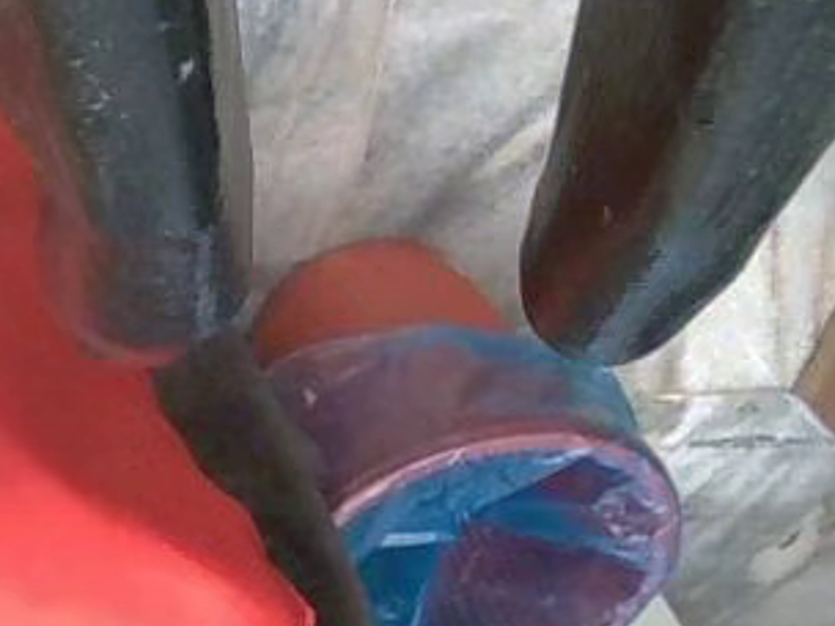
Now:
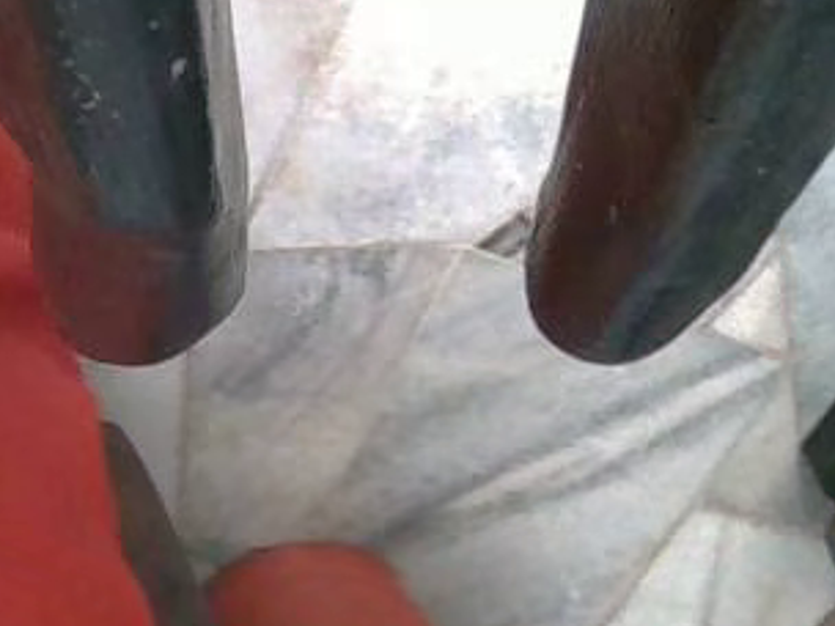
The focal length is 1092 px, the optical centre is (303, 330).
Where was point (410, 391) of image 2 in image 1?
[403, 64]
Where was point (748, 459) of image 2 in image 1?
hidden
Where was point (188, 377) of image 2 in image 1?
hidden
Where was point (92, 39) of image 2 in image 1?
on the gripper
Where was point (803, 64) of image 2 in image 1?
on the gripper
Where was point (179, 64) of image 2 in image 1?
on the gripper
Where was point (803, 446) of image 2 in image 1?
out of view
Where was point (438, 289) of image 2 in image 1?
out of view
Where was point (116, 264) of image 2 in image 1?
on the gripper
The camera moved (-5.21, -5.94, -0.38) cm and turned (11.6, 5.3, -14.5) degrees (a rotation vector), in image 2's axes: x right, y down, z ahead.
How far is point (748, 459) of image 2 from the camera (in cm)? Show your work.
Match in image 1: hidden, so can't triangulate
Depth ≈ 85.1 cm
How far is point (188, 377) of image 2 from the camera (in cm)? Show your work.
Match in image 1: hidden, so can't triangulate
Depth ≈ 73.5 cm
